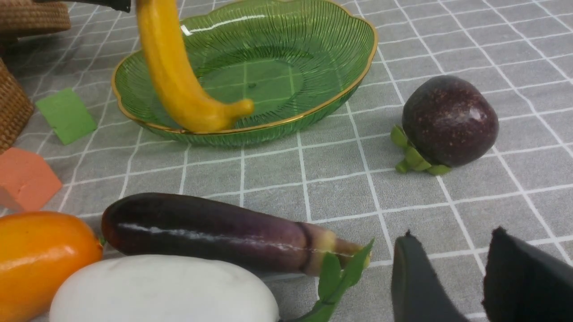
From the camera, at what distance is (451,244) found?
251mm

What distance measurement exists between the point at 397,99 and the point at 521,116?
0.099 m

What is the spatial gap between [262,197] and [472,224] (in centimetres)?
14.3

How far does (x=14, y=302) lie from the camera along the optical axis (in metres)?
0.227

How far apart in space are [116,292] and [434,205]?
0.654ft

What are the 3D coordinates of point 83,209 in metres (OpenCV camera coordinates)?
(-0.163, 0.032, 0.316)

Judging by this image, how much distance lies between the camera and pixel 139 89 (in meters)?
0.397

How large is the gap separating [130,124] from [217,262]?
0.762 ft

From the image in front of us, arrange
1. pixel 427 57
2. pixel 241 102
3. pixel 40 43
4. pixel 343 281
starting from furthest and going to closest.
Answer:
pixel 40 43 → pixel 427 57 → pixel 241 102 → pixel 343 281

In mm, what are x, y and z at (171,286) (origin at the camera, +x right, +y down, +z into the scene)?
(-60, 57, 197)

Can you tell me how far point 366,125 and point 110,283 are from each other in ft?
0.747

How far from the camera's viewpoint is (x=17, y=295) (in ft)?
0.744

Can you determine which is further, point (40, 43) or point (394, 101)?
point (40, 43)

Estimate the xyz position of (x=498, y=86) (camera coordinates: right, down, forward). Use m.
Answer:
(0.178, -0.072, 0.359)

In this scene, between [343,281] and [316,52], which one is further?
[316,52]

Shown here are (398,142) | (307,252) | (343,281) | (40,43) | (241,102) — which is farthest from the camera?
(40,43)

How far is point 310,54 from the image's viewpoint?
439mm

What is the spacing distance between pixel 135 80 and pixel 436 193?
0.296 m

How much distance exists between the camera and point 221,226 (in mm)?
236

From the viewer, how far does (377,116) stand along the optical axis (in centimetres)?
35.2

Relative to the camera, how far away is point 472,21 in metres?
0.448

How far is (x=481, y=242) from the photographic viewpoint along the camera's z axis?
0.250 meters
